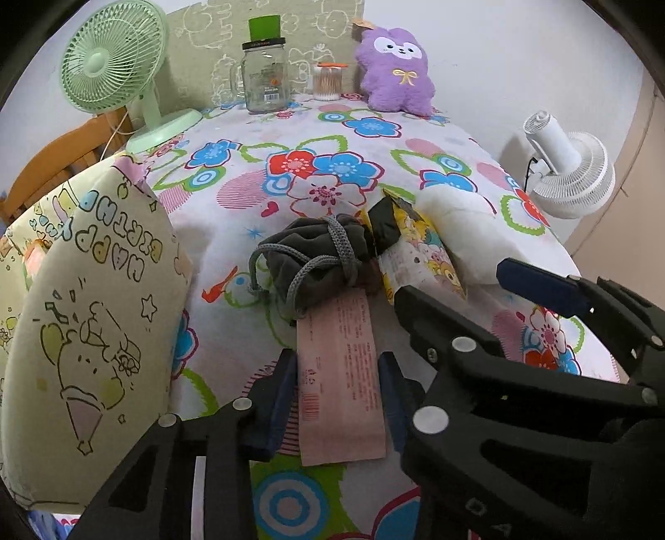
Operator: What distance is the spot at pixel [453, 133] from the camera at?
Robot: 0.319 meters.
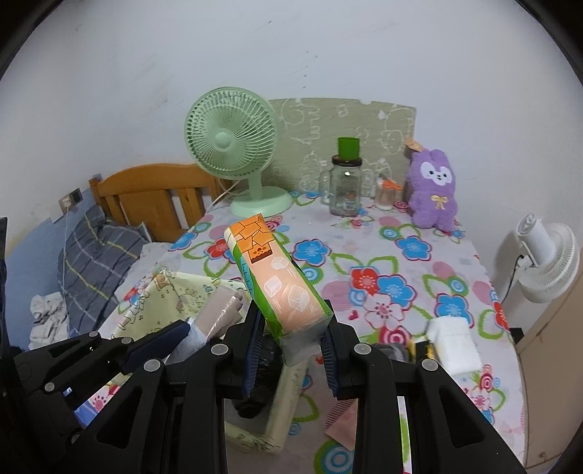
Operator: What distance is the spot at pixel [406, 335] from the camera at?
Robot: 0.263 meters.
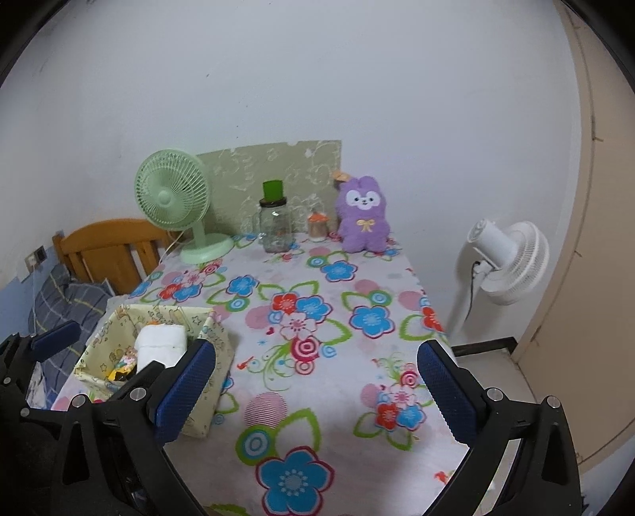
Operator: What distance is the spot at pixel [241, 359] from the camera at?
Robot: 0.346 meters.
